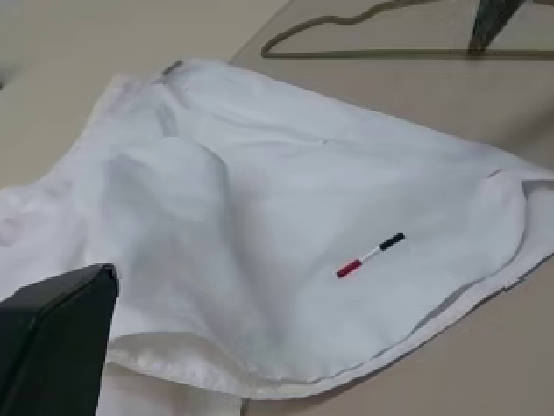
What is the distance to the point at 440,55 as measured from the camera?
451 millimetres

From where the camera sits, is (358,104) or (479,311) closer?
(479,311)

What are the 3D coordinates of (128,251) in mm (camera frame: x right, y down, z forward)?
(-60, 18, 278)

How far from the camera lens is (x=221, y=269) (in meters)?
0.300

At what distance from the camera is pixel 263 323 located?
0.298m

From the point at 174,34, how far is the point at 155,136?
0.178 m

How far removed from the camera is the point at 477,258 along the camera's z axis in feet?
0.989

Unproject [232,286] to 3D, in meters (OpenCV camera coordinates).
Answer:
(-0.020, 0.034, 0.299)

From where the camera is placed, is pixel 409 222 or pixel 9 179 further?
pixel 9 179

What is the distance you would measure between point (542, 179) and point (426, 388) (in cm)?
11.7

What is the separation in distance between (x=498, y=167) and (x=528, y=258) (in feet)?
0.182

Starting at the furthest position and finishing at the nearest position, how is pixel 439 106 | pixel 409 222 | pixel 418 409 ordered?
pixel 439 106 → pixel 409 222 → pixel 418 409

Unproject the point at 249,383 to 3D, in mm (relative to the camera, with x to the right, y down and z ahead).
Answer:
(-11, 71, 274)

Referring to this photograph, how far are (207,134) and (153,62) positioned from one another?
156mm

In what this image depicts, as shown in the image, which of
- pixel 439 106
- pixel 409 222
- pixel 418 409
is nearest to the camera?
pixel 418 409

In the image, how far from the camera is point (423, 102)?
416 mm

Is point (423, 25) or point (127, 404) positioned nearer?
point (127, 404)

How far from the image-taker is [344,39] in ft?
1.656

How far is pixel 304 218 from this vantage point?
349mm

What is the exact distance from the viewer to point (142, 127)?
0.467 meters

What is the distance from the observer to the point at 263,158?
39.5cm

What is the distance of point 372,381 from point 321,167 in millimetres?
136

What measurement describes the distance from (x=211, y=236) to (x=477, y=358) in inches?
4.89
